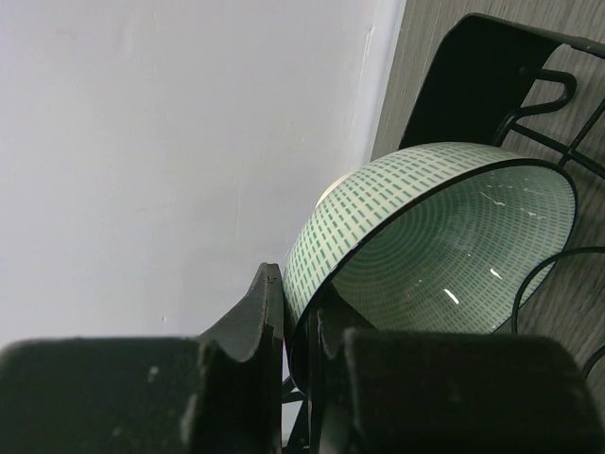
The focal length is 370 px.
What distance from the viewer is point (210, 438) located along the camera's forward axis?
0.106 ft

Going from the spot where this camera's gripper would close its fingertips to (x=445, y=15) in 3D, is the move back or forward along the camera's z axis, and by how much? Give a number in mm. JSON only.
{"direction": "forward", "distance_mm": 77}

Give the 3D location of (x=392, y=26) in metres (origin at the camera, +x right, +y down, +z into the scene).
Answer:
(0.069, -0.157, 0.285)

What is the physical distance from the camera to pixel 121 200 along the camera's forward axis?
1.029 feet

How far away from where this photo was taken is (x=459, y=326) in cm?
16.5

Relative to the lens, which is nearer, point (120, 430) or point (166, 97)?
point (120, 430)

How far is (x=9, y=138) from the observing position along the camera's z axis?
267 millimetres

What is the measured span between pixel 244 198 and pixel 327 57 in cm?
14.3

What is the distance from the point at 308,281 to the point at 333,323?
0.060 ft

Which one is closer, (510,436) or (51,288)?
(510,436)

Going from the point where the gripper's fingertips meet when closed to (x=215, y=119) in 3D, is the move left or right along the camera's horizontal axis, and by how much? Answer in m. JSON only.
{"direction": "left", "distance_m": 0.070}

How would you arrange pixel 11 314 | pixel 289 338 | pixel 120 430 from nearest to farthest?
pixel 120 430
pixel 289 338
pixel 11 314

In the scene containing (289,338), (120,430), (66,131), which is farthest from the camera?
(66,131)

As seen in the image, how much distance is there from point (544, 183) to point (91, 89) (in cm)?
29.1

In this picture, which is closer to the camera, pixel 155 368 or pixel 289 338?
pixel 155 368

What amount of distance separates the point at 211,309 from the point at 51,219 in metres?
0.172

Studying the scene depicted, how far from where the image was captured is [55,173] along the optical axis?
11.32 inches

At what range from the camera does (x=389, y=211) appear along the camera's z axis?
95 mm

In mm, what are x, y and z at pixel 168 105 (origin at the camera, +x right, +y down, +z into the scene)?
(-106, -97, 290)

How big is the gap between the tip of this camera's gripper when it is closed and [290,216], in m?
0.225

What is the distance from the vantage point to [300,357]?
0.109m

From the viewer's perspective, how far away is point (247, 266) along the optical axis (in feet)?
1.262

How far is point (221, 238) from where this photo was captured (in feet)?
1.182

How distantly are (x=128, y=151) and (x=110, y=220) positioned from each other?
64mm

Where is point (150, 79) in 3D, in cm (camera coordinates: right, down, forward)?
(-11.5, -11.2, 27.8)

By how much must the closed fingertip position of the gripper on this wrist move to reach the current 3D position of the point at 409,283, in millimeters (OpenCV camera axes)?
(53, 7, 25)
